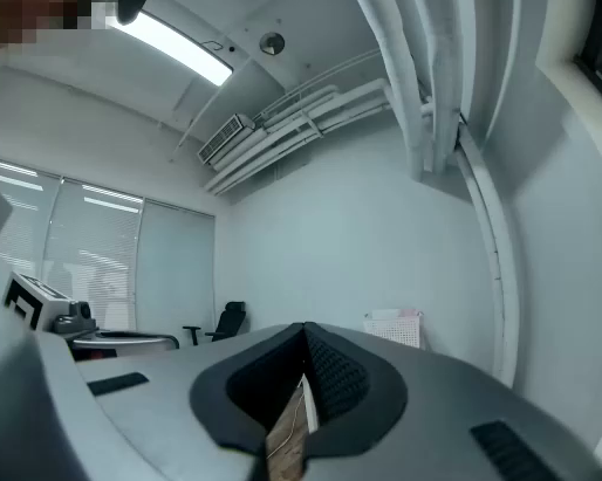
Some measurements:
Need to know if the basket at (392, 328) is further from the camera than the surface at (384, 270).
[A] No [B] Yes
[A] No
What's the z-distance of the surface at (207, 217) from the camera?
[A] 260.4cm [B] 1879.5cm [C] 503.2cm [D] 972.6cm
[A] 260.4cm
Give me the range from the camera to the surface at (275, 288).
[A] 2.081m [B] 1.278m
[A] 2.081m
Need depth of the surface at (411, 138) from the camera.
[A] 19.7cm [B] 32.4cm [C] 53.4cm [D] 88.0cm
[D] 88.0cm
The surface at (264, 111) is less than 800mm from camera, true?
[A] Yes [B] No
[B] No
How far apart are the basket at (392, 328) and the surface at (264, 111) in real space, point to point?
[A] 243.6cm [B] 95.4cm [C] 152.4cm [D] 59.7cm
[A] 243.6cm
